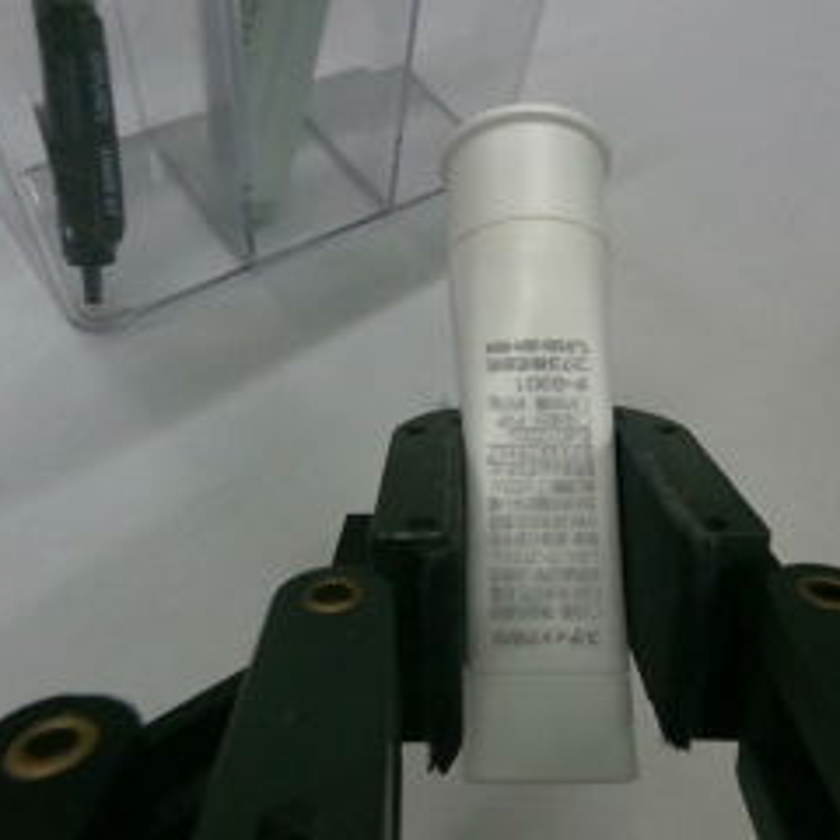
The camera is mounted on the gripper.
**Question:** Any idea how wide the white tube near x=537, y=456 is? No need to be exact.
**Answer:** Probably around 16 mm.

**Question:** I'd like the real length of the white tube near x=537, y=456, please. No need to be exact.
**Answer:** Estimated 77 mm.

